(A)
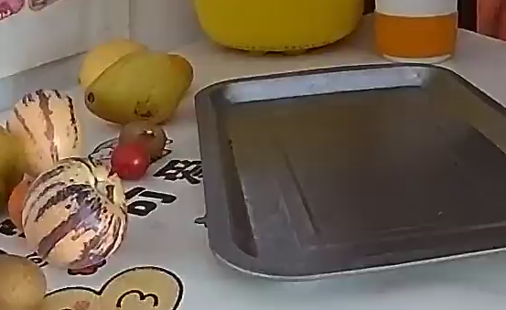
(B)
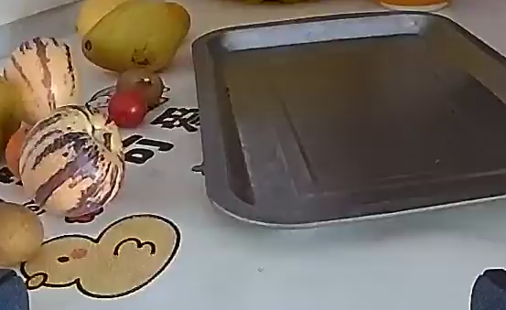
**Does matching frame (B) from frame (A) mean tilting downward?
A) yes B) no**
A

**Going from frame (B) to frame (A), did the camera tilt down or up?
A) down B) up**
B

